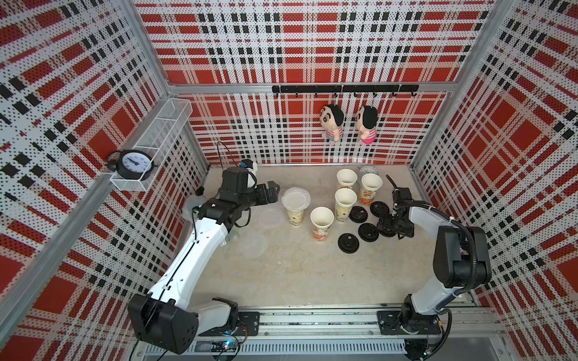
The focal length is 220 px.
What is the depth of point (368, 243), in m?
0.94
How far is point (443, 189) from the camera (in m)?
1.04
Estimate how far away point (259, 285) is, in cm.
83.7
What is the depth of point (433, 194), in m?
1.11
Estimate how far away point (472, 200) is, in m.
0.86
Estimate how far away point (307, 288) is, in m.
0.84
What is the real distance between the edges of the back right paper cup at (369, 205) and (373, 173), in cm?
15.2
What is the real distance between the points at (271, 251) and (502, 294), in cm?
82.6
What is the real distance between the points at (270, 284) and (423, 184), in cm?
94.7
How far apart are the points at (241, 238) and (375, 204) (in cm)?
64.1
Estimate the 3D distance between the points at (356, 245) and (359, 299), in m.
0.20
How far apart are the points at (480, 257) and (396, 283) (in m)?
0.42
